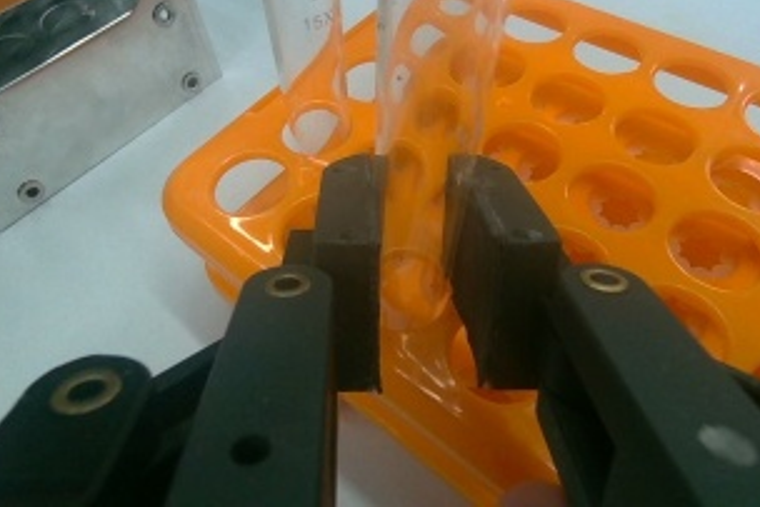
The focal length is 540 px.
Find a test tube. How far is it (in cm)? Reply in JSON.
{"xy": [291, 6], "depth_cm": 10.0}
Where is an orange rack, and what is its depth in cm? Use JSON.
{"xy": [701, 163], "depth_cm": 11.9}
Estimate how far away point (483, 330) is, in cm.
8.3
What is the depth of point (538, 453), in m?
0.086
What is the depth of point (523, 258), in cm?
7.6
